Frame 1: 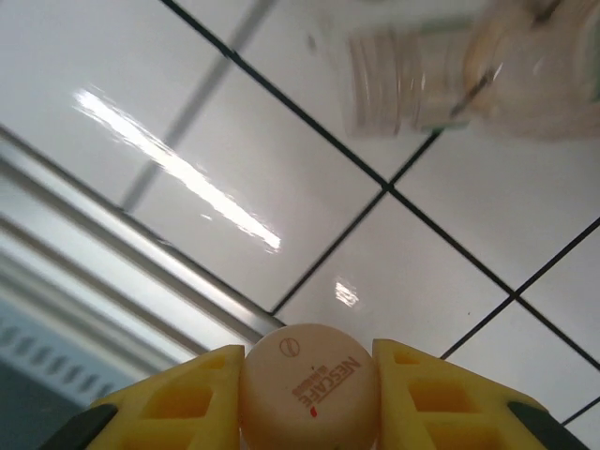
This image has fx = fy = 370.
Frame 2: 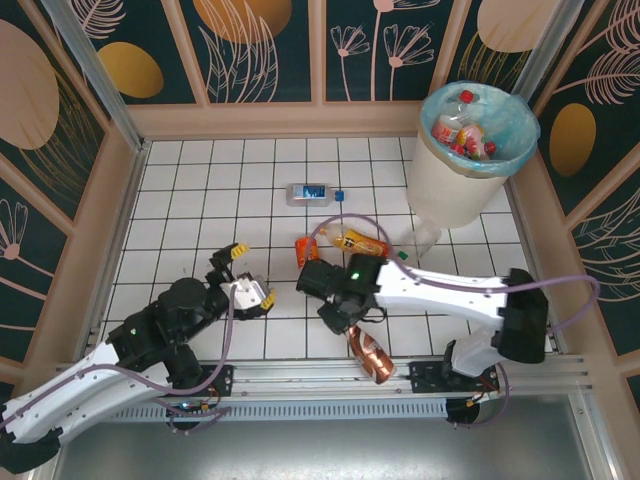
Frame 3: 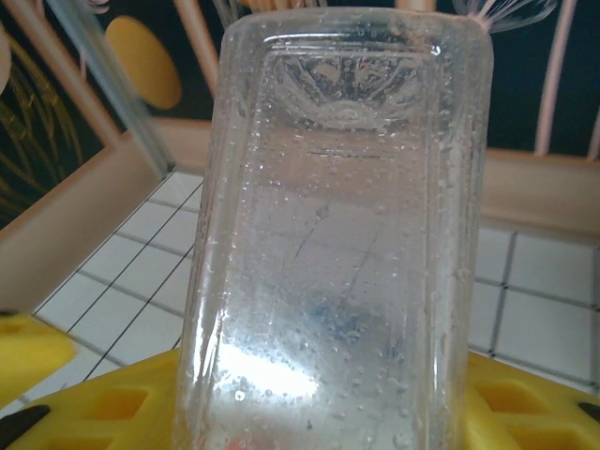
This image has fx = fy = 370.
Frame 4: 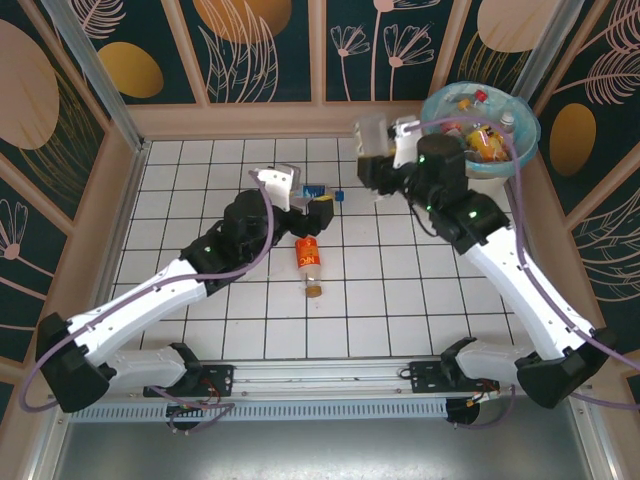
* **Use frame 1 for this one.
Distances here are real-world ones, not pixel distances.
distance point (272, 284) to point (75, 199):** 114 millimetres
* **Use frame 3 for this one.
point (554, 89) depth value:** 423 millimetres
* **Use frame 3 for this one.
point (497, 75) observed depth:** 439 millimetres
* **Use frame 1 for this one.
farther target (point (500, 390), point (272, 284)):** Point (272, 284)
